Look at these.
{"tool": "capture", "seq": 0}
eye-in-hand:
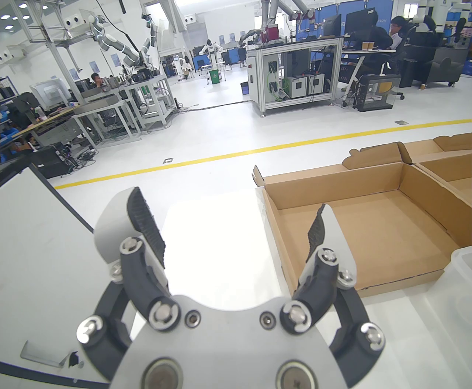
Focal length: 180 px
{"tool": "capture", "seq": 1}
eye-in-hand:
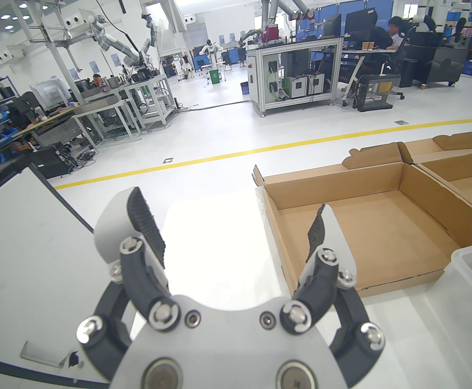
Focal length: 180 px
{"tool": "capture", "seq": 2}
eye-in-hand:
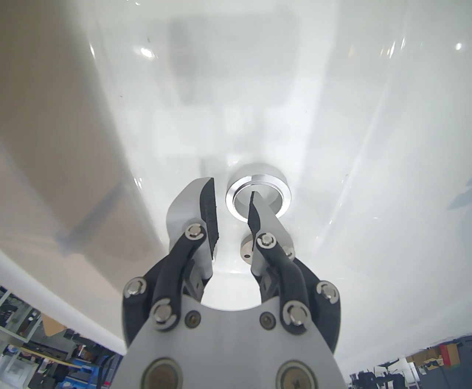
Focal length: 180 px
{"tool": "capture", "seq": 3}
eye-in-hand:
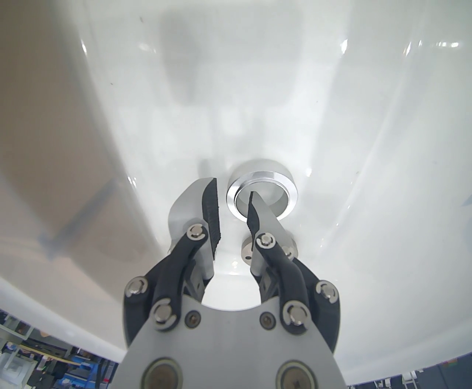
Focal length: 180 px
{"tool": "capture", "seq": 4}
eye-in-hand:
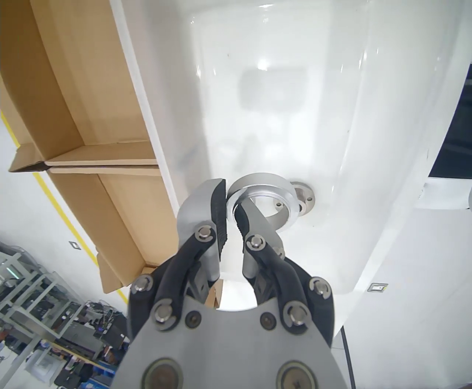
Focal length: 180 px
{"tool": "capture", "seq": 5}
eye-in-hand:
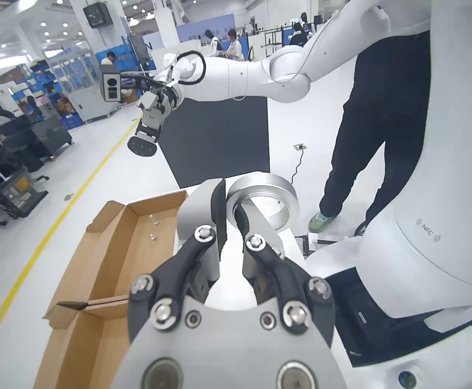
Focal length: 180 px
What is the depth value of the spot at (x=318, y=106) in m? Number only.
2.94

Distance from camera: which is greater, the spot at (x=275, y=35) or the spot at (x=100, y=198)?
spot at (x=275, y=35)

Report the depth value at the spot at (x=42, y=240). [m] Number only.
1.67

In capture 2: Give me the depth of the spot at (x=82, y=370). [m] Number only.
2.90

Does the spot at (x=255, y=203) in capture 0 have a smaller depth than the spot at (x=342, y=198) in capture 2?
No.

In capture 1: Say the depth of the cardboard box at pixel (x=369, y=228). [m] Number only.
0.32

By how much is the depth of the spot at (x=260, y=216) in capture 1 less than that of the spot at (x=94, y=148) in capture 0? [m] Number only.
2.70

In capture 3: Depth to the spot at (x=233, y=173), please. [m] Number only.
0.13

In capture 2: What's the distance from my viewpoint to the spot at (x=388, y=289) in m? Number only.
0.24

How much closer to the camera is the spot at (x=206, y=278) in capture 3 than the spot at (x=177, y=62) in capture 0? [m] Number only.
5.84

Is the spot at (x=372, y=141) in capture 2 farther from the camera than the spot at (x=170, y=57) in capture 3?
Yes.

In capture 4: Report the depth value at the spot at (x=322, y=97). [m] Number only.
0.18

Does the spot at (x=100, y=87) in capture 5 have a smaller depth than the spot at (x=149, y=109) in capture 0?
Yes.

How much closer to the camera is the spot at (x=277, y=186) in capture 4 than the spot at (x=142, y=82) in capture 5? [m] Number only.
0.27

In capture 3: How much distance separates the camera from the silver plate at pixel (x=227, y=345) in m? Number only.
0.05

